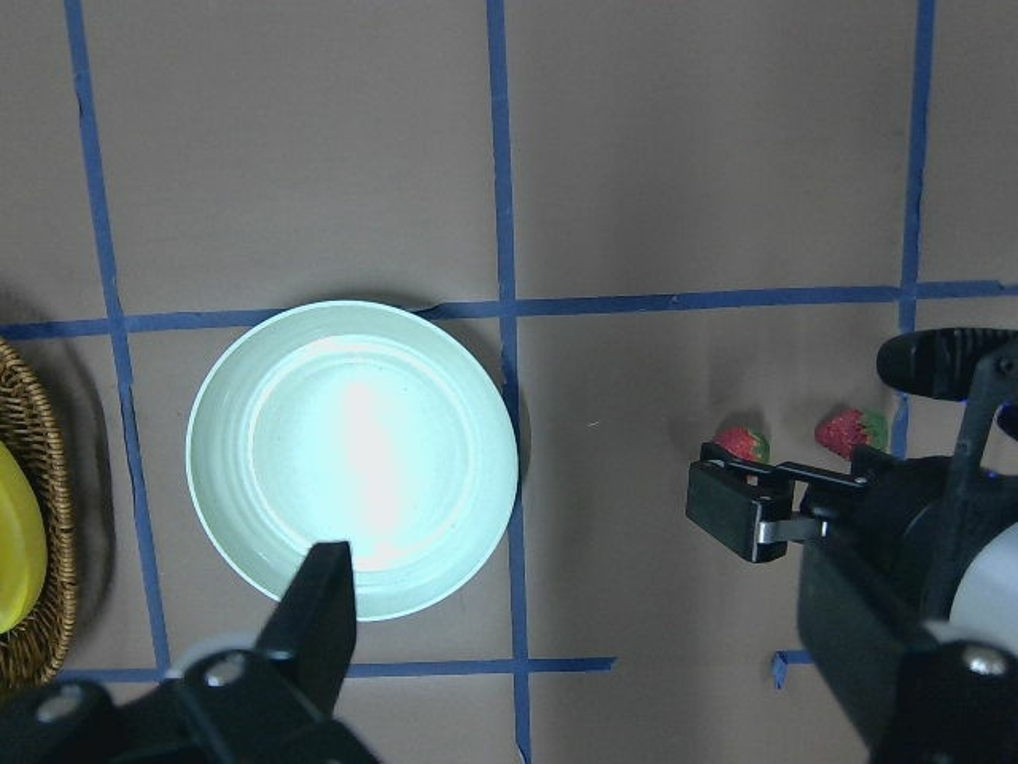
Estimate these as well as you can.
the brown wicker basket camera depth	465 millimeters.
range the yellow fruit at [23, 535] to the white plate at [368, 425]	210 millimeters.
